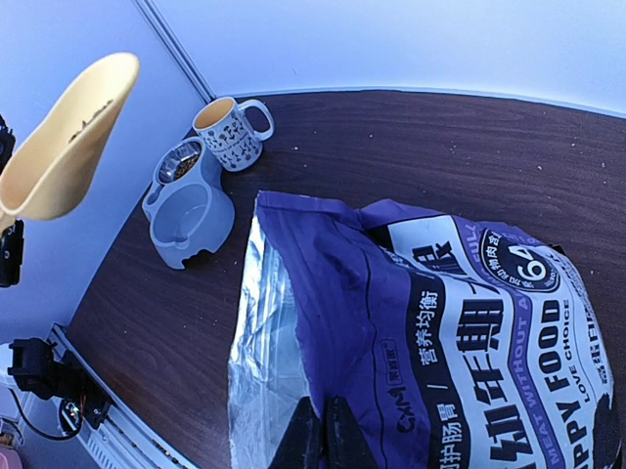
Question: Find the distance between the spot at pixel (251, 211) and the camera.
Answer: 0.542m

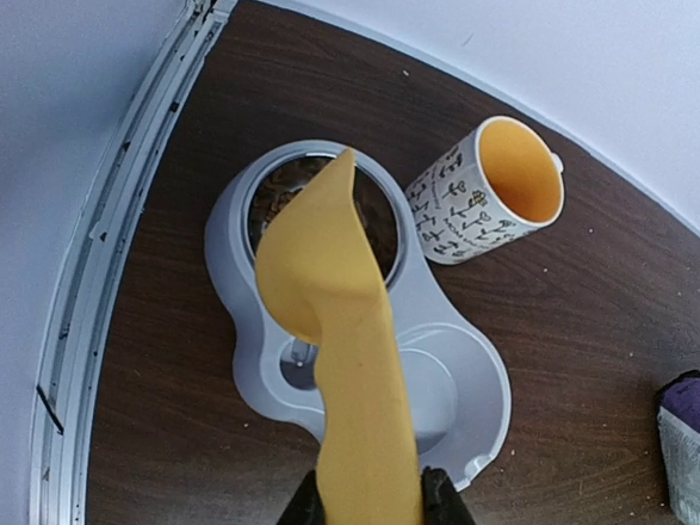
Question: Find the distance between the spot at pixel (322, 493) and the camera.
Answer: 0.077m

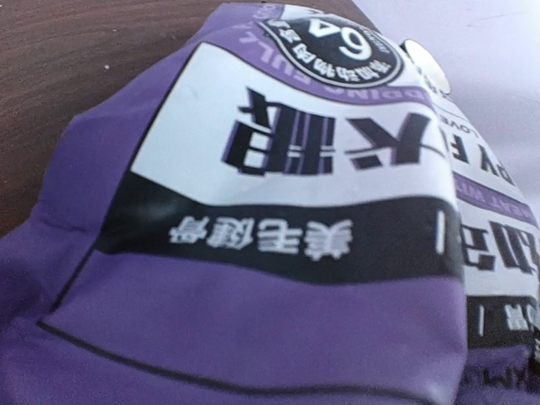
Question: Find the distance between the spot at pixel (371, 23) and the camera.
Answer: 0.503m

